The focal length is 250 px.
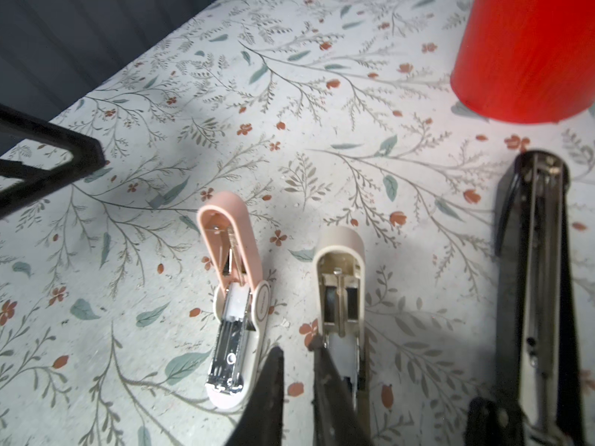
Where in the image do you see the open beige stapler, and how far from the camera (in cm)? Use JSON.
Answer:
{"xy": [339, 270], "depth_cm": 10.9}

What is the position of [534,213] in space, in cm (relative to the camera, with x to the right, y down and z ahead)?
(12.7, -0.5, 13.3)

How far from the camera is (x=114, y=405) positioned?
15.9cm

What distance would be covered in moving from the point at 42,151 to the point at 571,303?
0.508 meters

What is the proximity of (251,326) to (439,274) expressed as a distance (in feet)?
0.391

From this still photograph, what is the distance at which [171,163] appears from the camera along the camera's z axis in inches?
10.11

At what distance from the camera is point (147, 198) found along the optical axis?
0.240 meters

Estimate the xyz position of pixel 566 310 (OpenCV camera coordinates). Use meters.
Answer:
(0.122, 0.037, 0.113)

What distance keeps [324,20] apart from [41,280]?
0.416m

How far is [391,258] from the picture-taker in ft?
0.548

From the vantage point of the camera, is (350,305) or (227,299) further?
(227,299)

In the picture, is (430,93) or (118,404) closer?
(118,404)

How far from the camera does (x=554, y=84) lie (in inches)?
6.60

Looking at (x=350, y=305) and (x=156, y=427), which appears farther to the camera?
(x=156, y=427)

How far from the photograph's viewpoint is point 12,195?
11.0cm

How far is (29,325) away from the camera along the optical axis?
199 mm

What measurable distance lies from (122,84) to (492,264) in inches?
18.76

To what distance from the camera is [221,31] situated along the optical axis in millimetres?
381
